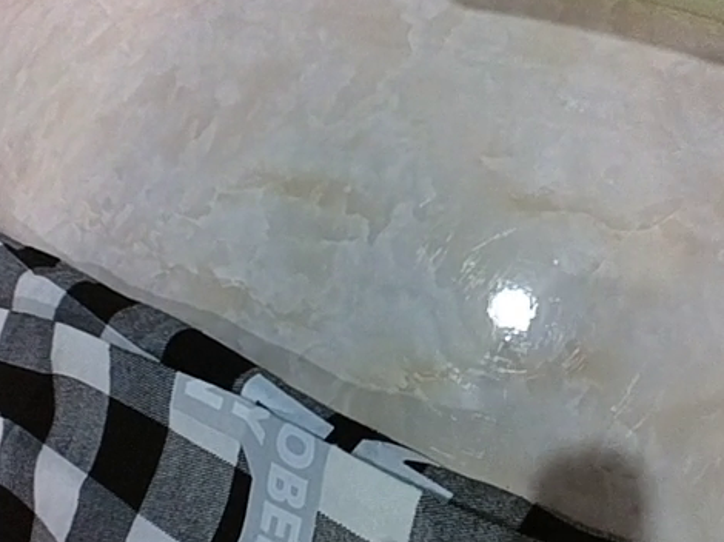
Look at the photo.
How much farther from the camera is the point at (x=65, y=65) than the point at (x=487, y=370)? No need to be exact. Answer in a sentence.
The distance from the camera to the point at (x=65, y=65) exceeds that to the point at (x=487, y=370) by 6 in.
How much farther from the camera is the point at (x=256, y=56) than the point at (x=620, y=142)? No need to be exact. Answer in a sentence.
The distance from the camera to the point at (x=256, y=56) exceeds that to the point at (x=620, y=142) by 3 in.
How much farther from the camera is the point at (x=124, y=162) than the point at (x=713, y=207)? No need to be exact. Answer in a sentence.
The distance from the camera to the point at (x=124, y=162) exceeds that to the point at (x=713, y=207) by 4 in.
Say the depth of the point at (x=94, y=99). No need to be exact. Use a full sentence.
The distance from the camera to the point at (x=94, y=99) comes out to 11 in.
The point at (x=124, y=162) and the point at (x=620, y=142): distance? No need to be exact. Answer in a sentence.
As the crow flies, the point at (x=124, y=162) to the point at (x=620, y=142) is 9 in.
